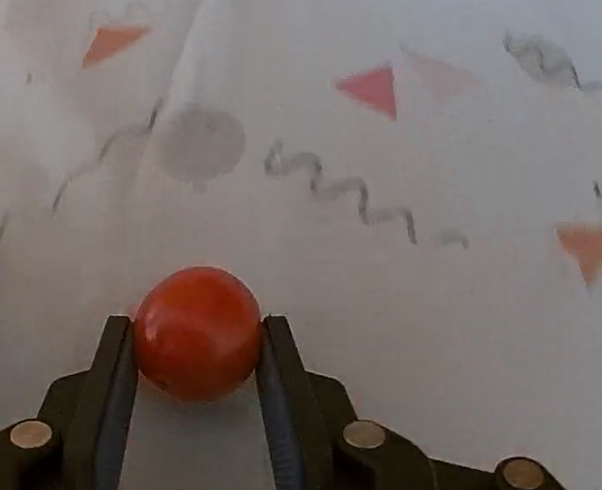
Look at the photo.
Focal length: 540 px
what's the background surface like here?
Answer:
pale, with printed triangles and squiggles
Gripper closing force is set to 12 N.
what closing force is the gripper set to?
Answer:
The gripper's closing force is set to 12 N.
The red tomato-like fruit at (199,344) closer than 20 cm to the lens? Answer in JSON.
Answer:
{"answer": true}
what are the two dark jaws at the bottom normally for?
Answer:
gripping and holding objects
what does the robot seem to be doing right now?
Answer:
It's gripping a small round red object between its two jaws.
